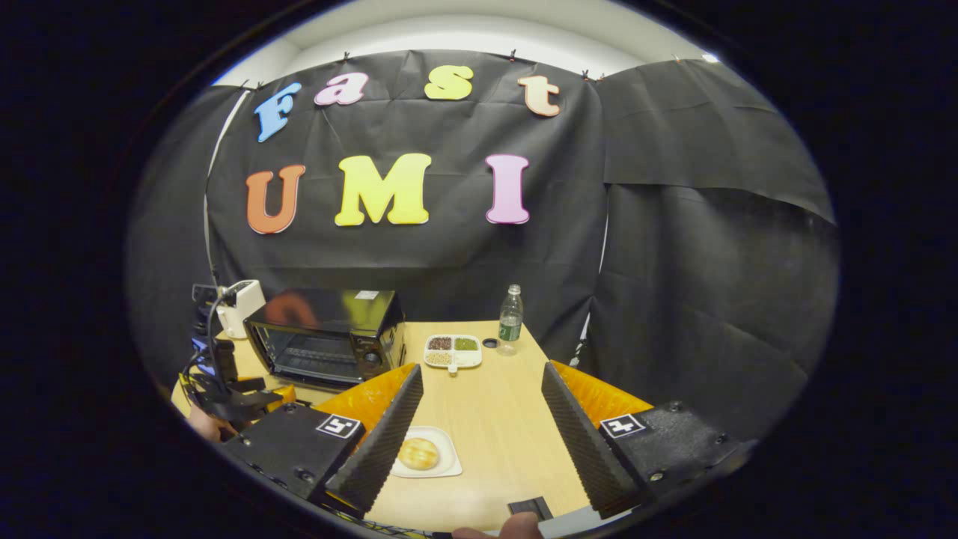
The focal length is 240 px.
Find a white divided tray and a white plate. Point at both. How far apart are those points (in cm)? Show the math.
White divided tray: at (464, 358), depth ≈ 58.2 cm
White plate: at (447, 448), depth ≈ 31.8 cm
Offset in the image plane ≈ 11.0 cm
Depth offset = 58.2 - 31.8 = 26.4 cm
Straight-line distance = √(offset in the image plane² + depth offset²) = √(11.0² + 26.4²) = 28.6 cm
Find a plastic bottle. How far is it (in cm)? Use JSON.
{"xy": [510, 313], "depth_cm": 59.1}
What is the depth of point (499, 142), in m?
0.815
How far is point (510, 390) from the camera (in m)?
0.485
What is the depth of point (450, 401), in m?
0.446
